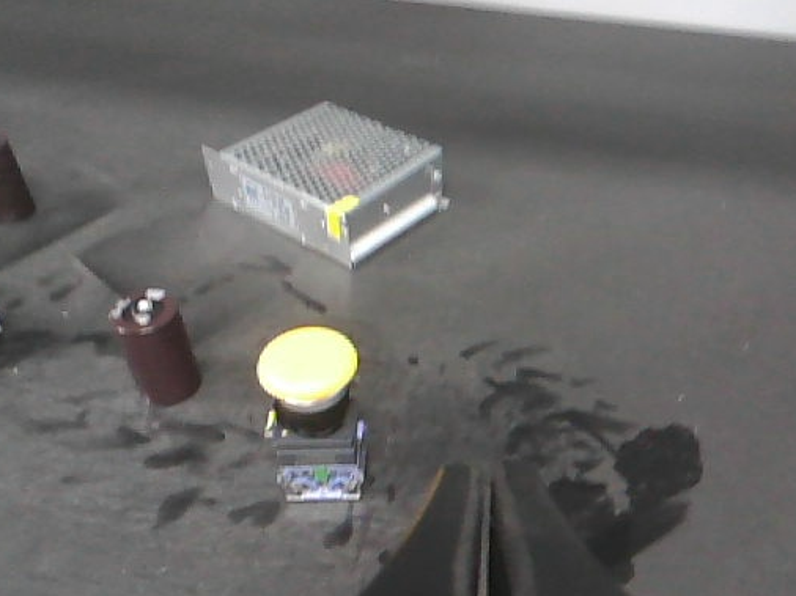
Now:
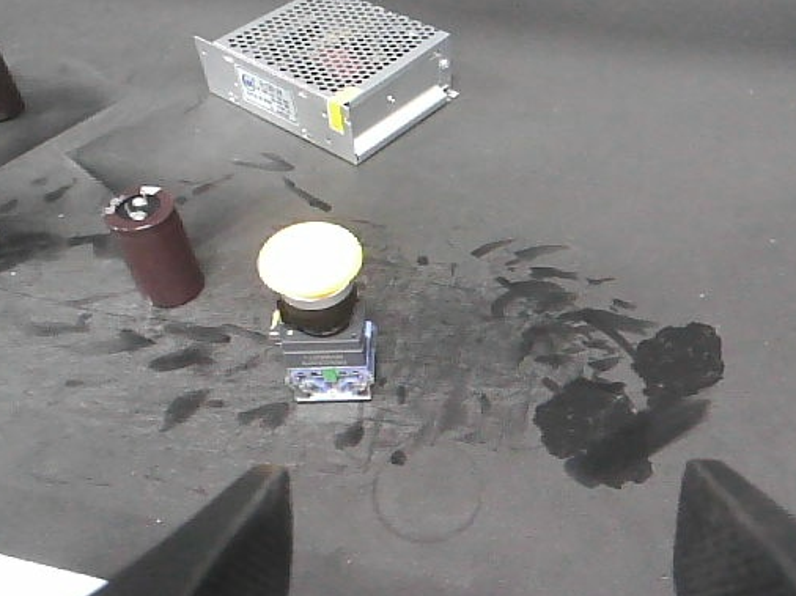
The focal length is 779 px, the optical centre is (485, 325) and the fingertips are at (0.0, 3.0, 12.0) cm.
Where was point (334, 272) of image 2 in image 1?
[328, 375]
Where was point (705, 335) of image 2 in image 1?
[684, 437]
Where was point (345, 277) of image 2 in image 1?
[339, 380]
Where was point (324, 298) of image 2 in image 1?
[319, 400]
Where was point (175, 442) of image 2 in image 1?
[166, 540]
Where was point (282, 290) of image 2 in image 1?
[279, 393]
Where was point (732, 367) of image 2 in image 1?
[710, 469]
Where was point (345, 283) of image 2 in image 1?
[339, 387]
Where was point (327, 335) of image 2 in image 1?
[320, 436]
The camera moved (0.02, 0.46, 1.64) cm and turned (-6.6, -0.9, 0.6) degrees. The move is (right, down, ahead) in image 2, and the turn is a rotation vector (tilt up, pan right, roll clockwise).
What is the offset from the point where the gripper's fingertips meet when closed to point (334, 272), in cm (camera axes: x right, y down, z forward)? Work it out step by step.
In image 1: (328, 375)
Lens distortion: small
With the camera's turn undone = (328, 375) rotated by (6.6, 0.9, -0.6) degrees = (341, 287)
Disparity in y = 287 - 272 = 15 px
Pixels from centre = 287 - 325 = -38 px
Depth = (focal length * move down - pixels from centre * move ahead) / disparity = (779 * 0.46 - (-38) * 1.64) / 15 = (358.34 - (-62.32)) / 15 = 420.66 / 15 = 28.0 cm
Right of the camera = (x - centre x) * depth / focal length = (334 - 485) * 28.0 / 779 = -5.4 cm
Down from the camera = (y - centre y) * depth / focal length = (272 - 325) * 28.0 / 779 = -1.9 cm
Offset = (right, down, depth) - fingertips = (-5.4, -1.9, 28.0) - (0.0, 3.0, 12.0) = (-5.4, -4.9, 16.0) cm
If I closed now, would that point be between the fingertips? no
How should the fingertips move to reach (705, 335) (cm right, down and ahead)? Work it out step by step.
In image 1: (684, 437)
Lens distortion: small, but there's too little parallax to triangulate reliably
Depth: about 36.8 cm
Right of the camera = (x - centre x) * depth / focal length = (705 - 485) * 36.8 / 779 = 10.4 cm
Down from the camera = (y - centre y) * depth / focal length = (335 - 325) * 36.8 / 779 = 0.5 cm
Offset = (right, down, depth) - fingertips = (10.4, 0.5, 36.8) - (0.0, 3.0, 12.0) = (10.4, -2.5, 24.8) cm
If I closed now, would that point be between the fingertips? no
